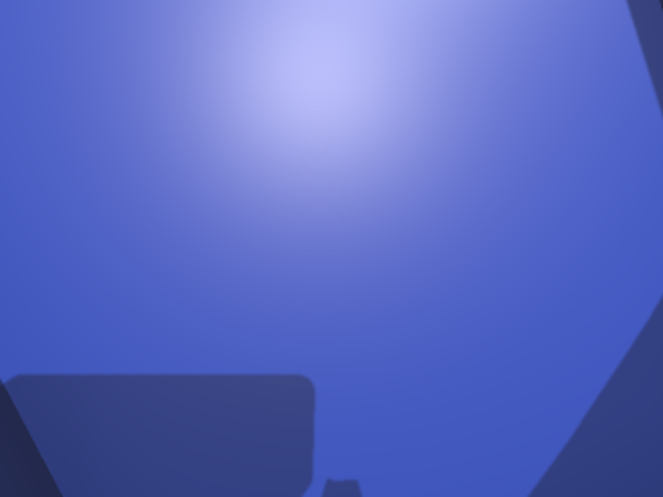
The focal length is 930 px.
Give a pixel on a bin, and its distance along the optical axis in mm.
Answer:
[345,256], 290 mm

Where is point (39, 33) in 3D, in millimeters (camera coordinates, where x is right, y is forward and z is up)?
(-85, 273, 63)

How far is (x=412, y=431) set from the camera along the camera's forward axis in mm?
303

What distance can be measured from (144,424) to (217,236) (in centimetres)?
6.7

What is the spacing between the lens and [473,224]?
0.288 meters

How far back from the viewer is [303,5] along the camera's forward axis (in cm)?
27.3

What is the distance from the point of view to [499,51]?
0.277m

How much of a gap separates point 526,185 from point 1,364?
0.175 meters

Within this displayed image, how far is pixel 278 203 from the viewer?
286 mm

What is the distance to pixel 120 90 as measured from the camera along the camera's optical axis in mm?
277

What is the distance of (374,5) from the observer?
0.896 ft

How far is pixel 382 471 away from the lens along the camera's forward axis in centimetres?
30.6

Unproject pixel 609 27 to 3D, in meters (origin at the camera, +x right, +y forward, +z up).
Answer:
(0.083, 0.276, 0.066)

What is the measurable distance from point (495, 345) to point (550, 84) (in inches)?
3.31
